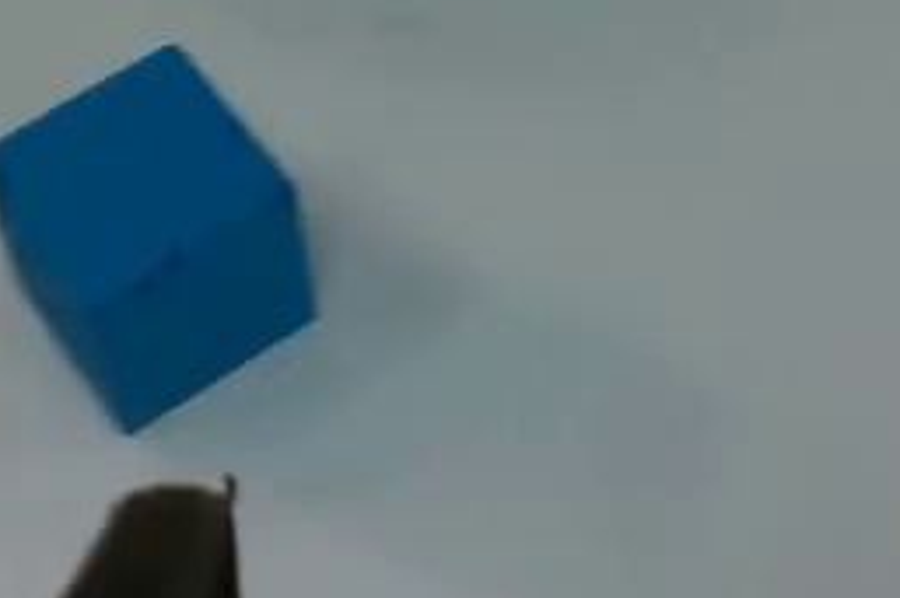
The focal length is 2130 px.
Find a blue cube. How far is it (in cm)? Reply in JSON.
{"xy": [148, 225], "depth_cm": 41.8}
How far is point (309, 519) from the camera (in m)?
0.430
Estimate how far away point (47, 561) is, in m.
0.429
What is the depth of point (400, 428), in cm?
44.2
